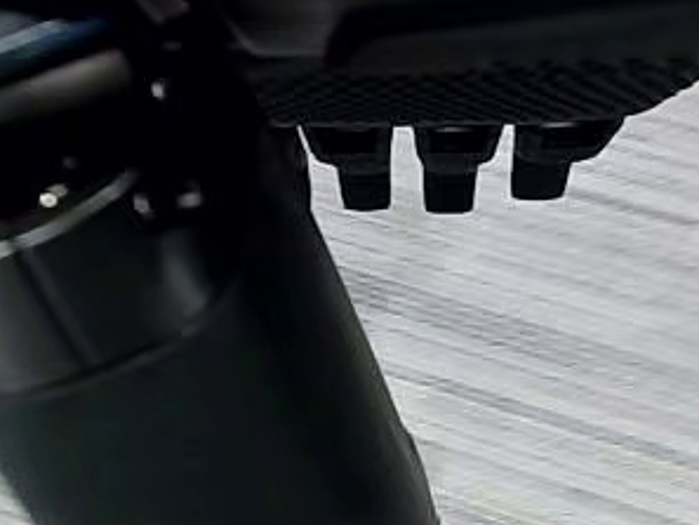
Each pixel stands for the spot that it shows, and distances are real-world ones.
| the spot at pixel (650, 201) to the spot at pixel (448, 267) dist | 8 inches |
| camera depth of the spot at pixel (436, 384) | 25 inches |
| viewer distance to the spot at pixel (469, 481) | 23 inches |
| dist the spot at pixel (469, 481) to the spot at pixel (676, 144) | 14 inches |
| depth reading for the spot at pixel (448, 267) | 26 inches |
| camera-to-spot at pixel (676, 144) distance | 25 inches |
